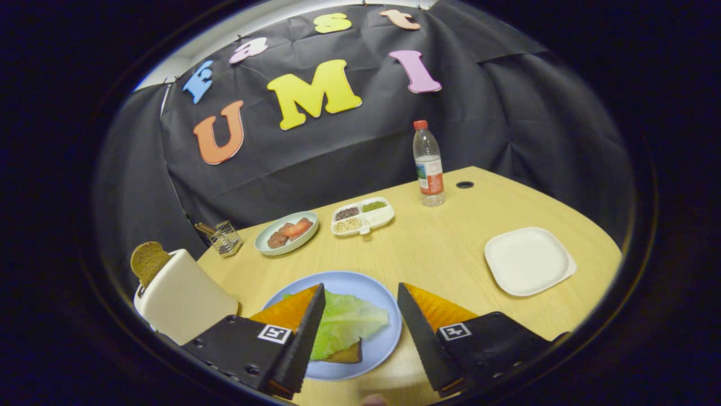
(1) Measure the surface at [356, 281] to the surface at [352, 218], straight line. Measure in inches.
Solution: Estimated: 9.6 inches.
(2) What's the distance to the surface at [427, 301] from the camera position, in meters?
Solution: I'd estimate 0.102 meters.
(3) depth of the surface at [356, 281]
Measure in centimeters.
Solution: Roughly 23.5 centimeters from the viewpoint.
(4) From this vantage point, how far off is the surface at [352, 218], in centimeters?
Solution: It's roughly 46.4 centimeters from the lens.
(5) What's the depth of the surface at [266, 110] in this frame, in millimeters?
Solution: The camera is 583 millimeters from the surface at [266, 110].
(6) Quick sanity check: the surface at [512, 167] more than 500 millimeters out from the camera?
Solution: yes
